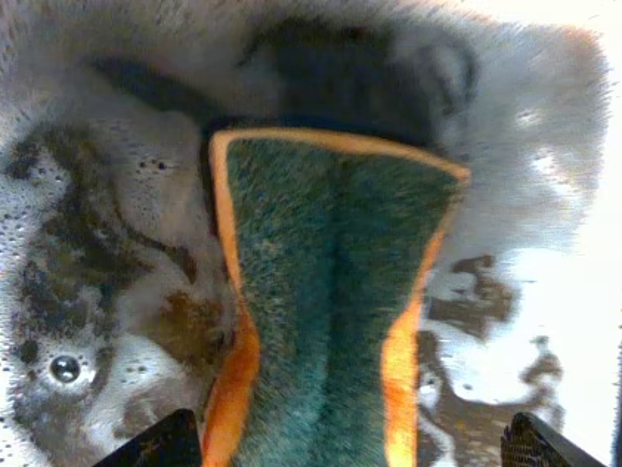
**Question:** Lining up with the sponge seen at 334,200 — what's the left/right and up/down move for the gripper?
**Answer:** Correction is 0.1 inches left and 1.6 inches up.

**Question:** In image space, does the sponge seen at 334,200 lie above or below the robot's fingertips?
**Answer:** The sponge seen at 334,200 appears above the robot's fingertips in the picture.

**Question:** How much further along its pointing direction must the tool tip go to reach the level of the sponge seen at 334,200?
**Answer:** Something like 1.1 inches.

